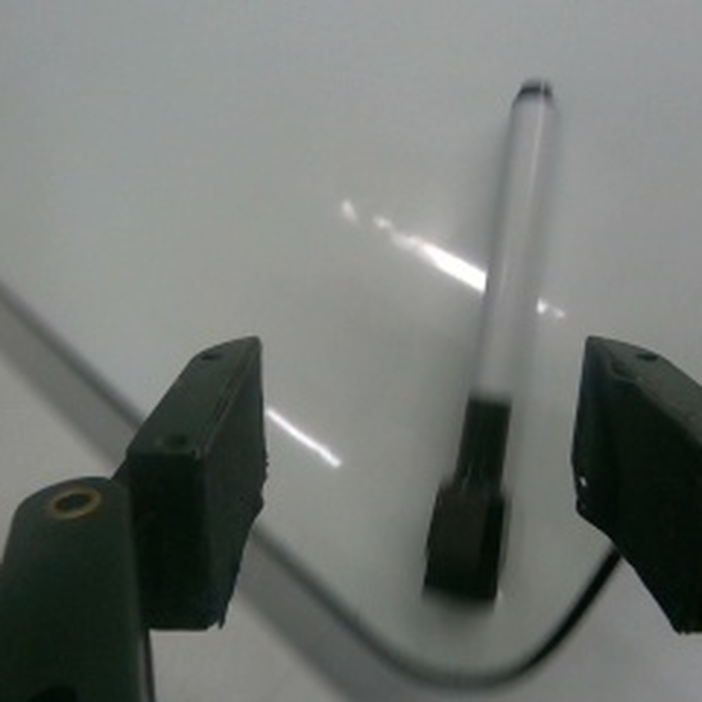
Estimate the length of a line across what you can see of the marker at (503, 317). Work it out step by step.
True size ≈ 12.5 cm
Edges: (457, 597), (543, 83)
Apparent size = √((543 - 457)² + (597 - 83)²) = 521 px
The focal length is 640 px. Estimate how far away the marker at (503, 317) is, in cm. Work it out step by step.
Distance = focal length · true size / apparent size = 640 · 12.5 / 521 = 15.4 cm
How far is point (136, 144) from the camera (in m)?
0.21
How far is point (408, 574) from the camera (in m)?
0.15
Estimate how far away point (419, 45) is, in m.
0.17
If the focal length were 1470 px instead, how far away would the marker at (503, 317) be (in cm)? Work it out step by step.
Distance = focal length · true size / apparent size = 1470 · 12.5 / 521 = 35.3 cm
